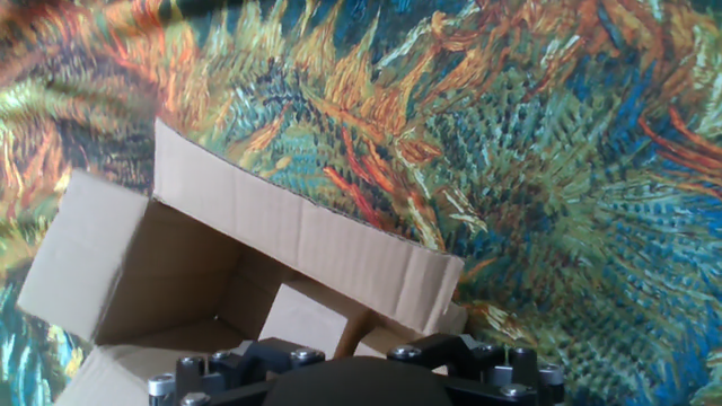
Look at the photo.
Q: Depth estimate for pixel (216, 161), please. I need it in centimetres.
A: Looks like 28.7 centimeters.
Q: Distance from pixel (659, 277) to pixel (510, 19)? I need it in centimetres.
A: The distance is about 22.9 centimeters.
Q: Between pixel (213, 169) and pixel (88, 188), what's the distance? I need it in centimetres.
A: ~10.4 centimeters
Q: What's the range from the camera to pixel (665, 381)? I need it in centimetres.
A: Depth: 35.9 centimeters.
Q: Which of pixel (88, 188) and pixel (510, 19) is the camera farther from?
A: Pixel (510, 19), by depth.
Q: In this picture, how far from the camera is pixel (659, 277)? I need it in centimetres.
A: I'd estimate 36.7 centimeters.
